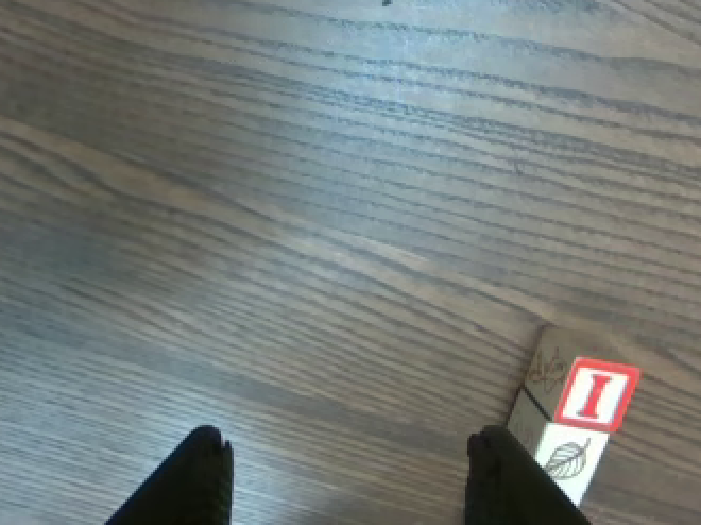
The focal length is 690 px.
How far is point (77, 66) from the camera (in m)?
0.246
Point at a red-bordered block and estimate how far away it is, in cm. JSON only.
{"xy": [600, 387], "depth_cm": 27.6}
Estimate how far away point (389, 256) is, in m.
0.281
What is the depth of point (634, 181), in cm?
28.7
